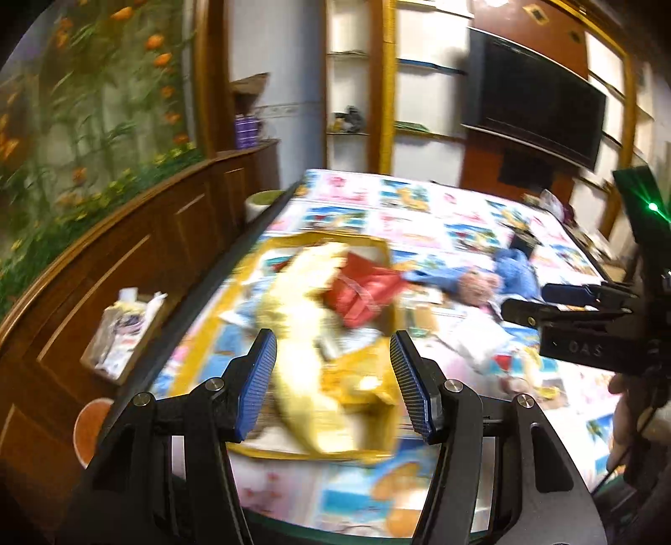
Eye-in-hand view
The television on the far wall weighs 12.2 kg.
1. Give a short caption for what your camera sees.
Robot gripper facing a cluttered, colourful table
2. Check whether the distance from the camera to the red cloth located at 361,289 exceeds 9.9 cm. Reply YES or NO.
YES
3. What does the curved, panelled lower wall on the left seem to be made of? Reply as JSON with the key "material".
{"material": "wood"}
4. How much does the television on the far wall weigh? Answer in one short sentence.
The television weighs 12.2 kg.
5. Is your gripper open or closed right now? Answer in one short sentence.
My gripper is open.
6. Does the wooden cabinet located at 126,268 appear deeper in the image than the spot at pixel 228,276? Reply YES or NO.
YES
